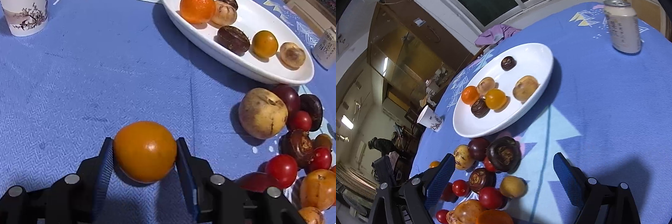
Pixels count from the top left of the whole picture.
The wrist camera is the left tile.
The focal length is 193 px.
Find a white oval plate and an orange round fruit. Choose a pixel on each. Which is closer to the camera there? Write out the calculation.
White oval plate: at (213, 45), depth ≈ 16.6 cm
Orange round fruit: at (145, 156), depth ≈ 9.7 cm
Comparison: 9.7 < 16.6
Answer: orange round fruit
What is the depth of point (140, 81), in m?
0.171
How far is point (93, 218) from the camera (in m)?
0.064
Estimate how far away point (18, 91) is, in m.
0.141
